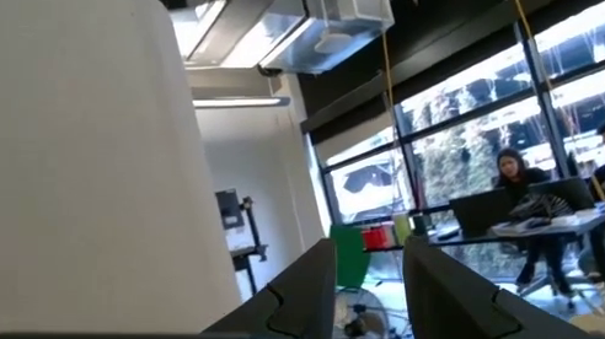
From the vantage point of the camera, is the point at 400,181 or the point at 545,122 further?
the point at 400,181

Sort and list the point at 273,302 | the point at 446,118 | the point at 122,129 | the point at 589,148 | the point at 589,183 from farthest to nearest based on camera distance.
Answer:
the point at 446,118, the point at 589,148, the point at 589,183, the point at 122,129, the point at 273,302

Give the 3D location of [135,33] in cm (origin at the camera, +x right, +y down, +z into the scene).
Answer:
(-6.5, -5.4, 16.6)

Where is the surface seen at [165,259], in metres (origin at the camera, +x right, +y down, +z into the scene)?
(-0.049, 0.033, 0.147)

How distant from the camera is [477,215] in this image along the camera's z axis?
2.412m

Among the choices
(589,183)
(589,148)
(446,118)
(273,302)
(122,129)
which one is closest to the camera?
(273,302)

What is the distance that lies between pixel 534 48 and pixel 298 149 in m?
2.876

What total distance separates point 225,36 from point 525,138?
2.726m

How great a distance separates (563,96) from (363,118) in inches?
84.68

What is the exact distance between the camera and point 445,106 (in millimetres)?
3824

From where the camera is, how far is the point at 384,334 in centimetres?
253.5

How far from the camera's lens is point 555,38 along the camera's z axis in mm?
3073

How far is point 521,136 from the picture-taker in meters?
3.283

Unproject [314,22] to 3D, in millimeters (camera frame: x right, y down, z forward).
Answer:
(114, -1308, 3605)

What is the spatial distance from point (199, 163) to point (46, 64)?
0.215 ft

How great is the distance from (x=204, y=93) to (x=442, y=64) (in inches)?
94.49

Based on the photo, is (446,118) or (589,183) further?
(446,118)

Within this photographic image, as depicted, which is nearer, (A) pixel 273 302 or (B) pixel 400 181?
(A) pixel 273 302

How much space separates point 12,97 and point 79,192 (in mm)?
35

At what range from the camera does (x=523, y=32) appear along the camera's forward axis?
3.221m

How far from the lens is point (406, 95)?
4196 millimetres

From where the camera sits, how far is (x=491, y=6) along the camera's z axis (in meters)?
3.352

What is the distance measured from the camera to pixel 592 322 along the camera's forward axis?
42.2 centimetres
